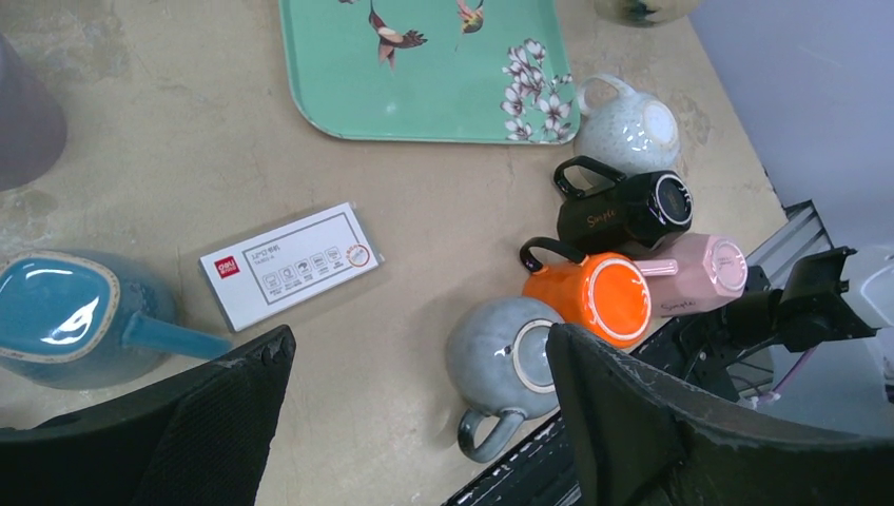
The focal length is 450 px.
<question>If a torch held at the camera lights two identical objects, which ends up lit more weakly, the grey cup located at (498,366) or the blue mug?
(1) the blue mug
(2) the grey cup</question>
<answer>2</answer>
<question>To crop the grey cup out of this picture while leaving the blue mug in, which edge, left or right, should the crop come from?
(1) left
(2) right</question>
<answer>2</answer>
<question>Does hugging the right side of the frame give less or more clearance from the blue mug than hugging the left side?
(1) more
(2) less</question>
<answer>1</answer>
